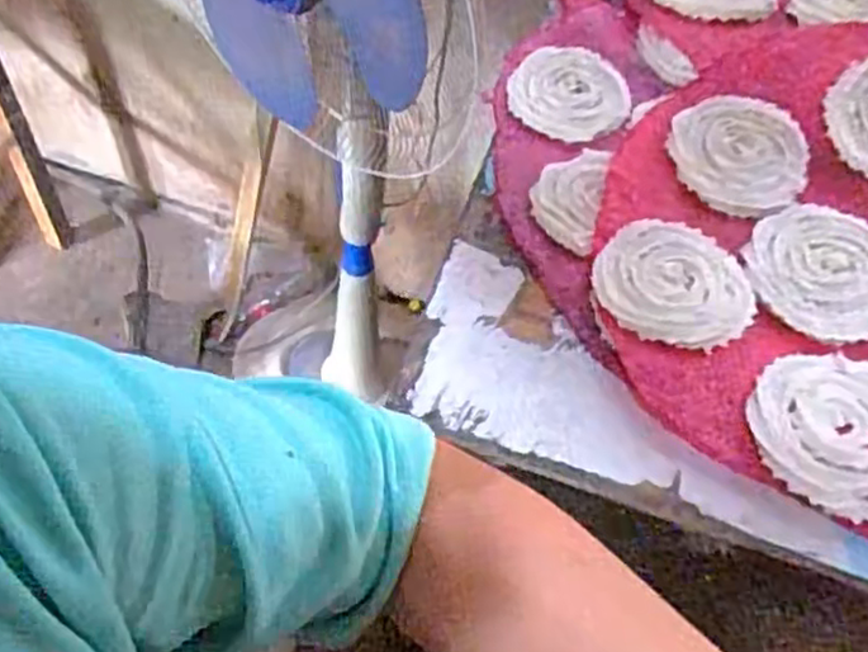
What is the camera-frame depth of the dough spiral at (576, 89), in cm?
53.0
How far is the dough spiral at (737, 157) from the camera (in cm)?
49.1
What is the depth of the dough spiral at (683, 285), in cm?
44.7
